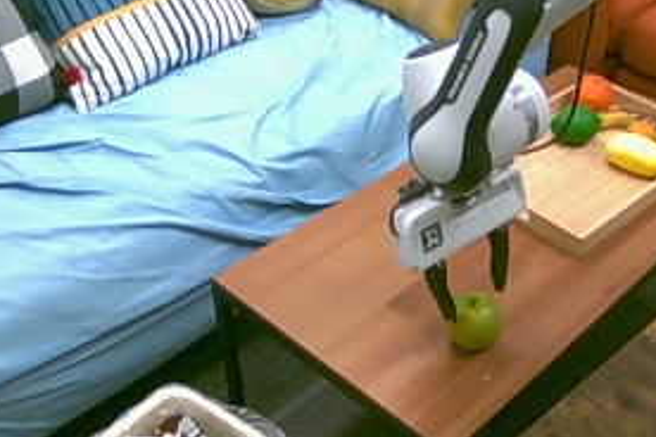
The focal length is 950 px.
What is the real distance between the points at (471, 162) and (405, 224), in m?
0.172
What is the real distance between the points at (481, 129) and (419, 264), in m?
0.241
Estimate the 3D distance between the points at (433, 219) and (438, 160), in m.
0.169
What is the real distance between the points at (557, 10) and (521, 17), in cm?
3.6
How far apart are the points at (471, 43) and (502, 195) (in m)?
0.320
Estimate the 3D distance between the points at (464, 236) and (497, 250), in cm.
7.4
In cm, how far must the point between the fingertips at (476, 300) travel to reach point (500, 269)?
5.1
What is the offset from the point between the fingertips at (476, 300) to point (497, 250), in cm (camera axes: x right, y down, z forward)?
2.7, -6.5, -0.8
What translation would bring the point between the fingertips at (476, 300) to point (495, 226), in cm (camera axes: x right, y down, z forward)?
2.3, -9.7, -1.9
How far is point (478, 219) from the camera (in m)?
1.176
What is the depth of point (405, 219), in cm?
111.1
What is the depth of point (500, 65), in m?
0.911
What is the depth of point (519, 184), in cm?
120.4
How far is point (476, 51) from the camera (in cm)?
92.0
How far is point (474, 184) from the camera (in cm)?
99.0
